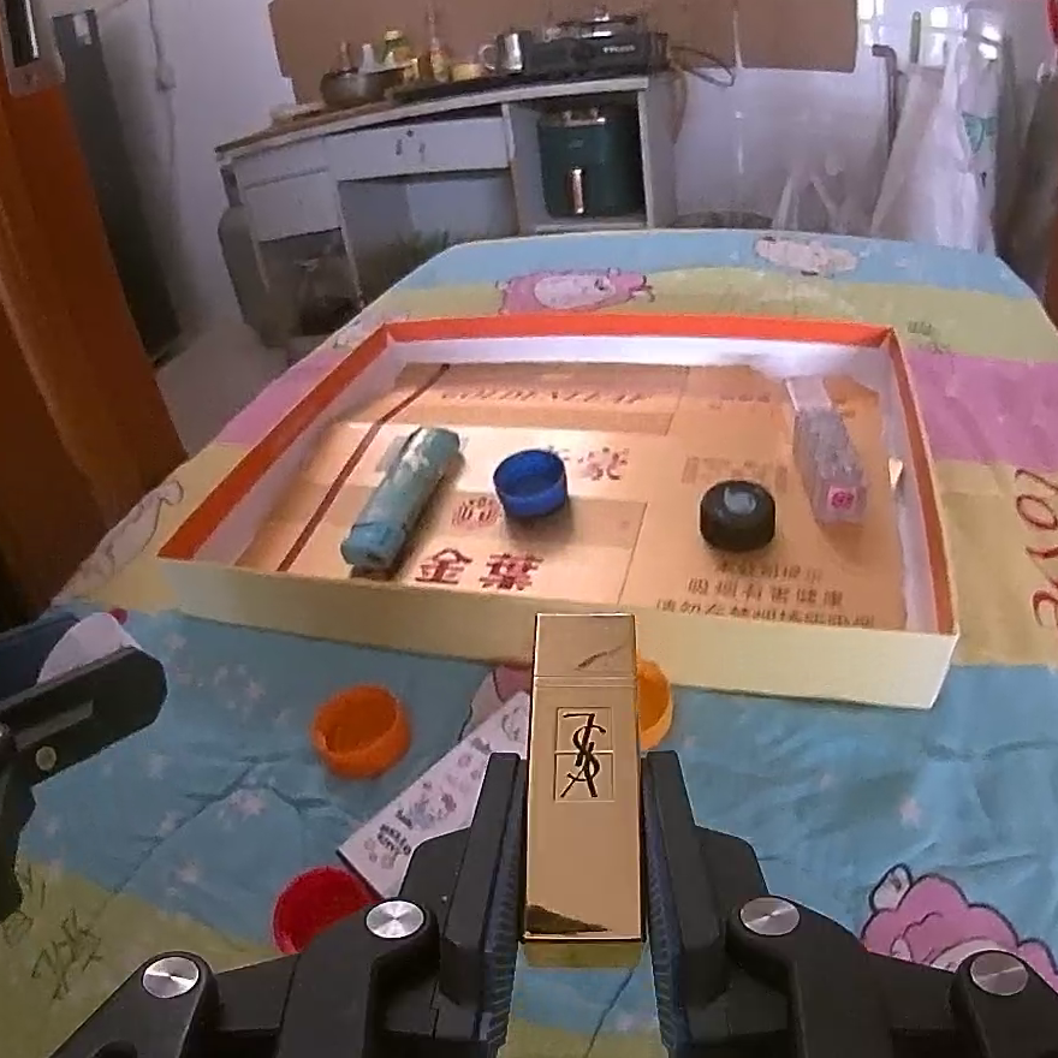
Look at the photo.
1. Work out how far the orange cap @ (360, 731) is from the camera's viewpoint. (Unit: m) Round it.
0.23 m, roughly.
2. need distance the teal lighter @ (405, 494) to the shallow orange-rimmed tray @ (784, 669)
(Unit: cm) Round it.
Approximately 18 cm.
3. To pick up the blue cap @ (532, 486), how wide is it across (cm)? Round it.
My estimate is 3 cm.
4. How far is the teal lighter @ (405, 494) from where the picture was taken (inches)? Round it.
Approximately 12 in.
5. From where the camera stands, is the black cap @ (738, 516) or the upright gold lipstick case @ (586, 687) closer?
The upright gold lipstick case is nearer the lens.
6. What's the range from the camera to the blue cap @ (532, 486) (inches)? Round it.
The depth is 12 in.
